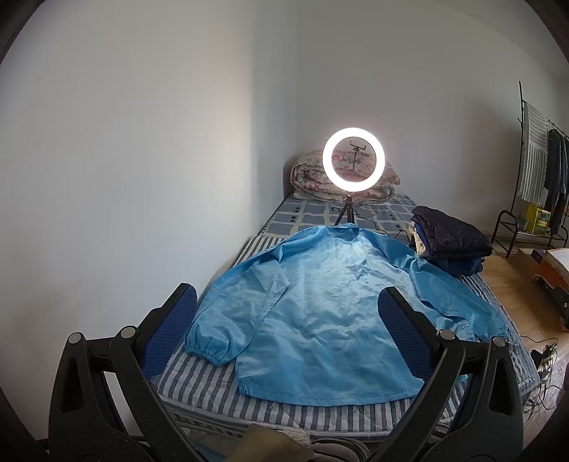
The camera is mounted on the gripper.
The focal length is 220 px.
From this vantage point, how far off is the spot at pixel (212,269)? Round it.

66 cm

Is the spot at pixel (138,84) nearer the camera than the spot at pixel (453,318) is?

yes

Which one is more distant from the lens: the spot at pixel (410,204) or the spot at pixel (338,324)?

the spot at pixel (410,204)

